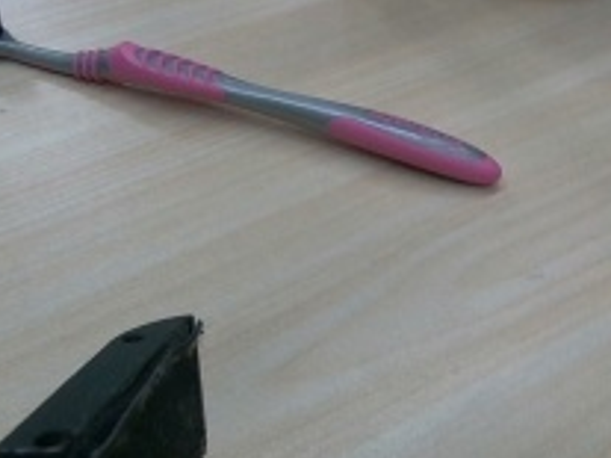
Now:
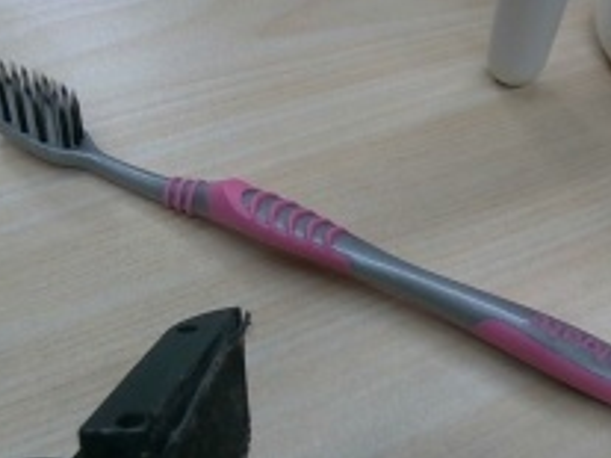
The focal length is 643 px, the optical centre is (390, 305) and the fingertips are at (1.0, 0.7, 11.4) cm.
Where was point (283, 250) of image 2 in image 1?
[173, 94]
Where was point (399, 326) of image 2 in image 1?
[273, 142]
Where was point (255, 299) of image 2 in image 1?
[154, 133]
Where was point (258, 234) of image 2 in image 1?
[150, 83]
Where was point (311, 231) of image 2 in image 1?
[192, 74]
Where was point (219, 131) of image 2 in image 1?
[119, 27]
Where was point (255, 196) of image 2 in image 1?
[144, 53]
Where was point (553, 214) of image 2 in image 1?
[398, 62]
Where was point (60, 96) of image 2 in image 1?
out of view
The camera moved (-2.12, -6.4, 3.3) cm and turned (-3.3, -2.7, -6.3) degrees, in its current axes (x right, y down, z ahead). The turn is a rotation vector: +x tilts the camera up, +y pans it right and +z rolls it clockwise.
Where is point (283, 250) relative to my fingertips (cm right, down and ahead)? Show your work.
Same point in image 1: (173, 94)
Lens distortion: small
With the camera's turn undone = (173, 94) rotated by (3.3, 2.7, 6.3) degrees = (228, 34)
Parallax in y = 34 − 250 = -216 px
Pixels from centre = 34 − 305 = -271 px
Depth = (focal length × move down − pixels from centre × move ahead) ÷ parallax = (643 × (-6.4) − (-271) × 3.3) ÷ (-216) = (-4115.2 − (-894.3)) ÷ (-216) = -3220.9 ÷ (-216) = 14.9 cm
Right of the camera = (x − centre x) × depth ÷ focal length = (283 − 390) × 14.9 ÷ 643 = -2.5 cm
Down from the camera = (y − centre y) × depth ÷ focal length = (250 − 305) × 14.9 ÷ 643 = -1.3 cm
From the fingertips = (right, down, depth) − fingertips = (-2.5, -1.3, 14.9) − (1.0, 0.7, 11.4) = (-3.5, -2.0, 3.5) cm
Would the fingertips close on that exact spot? no
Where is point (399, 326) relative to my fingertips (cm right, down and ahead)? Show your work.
Same point in image 1: (273, 142)
Lens distortion: small
With the camera's turn undone = (273, 142) rotated by (3.3, 2.7, 6.3) degrees = (323, 93)
Parallax in y = 93 − 326 = -233 px
Pixels from centre = 93 − 305 = -212 px
Depth = (focal length × move down − pixels from centre × move ahead) ÷ parallax = (643 × (-6.4) − (-212) × 3.3) ÷ (-233) = (-4115.2 − (-699.6)) ÷ (-233) = -3415.6 ÷ (-233) = 14.7 cm
Right of the camera = (x − centre x) × depth ÷ focal length = (399 − 390) × 14.7 ÷ 643 = 0.2 cm
Down from the camera = (y − centre y) × depth ÷ focal length = (326 − 305) × 14.7 ÷ 643 = 0.5 cm
From the fingertips = (right, down, depth) − fingertips = (0.2, 0.5, 14.7) − (1.0, 0.7, 11.4) = (-0.8, -0.2, 3.3) cm
Would the fingertips close on that exact spot? no
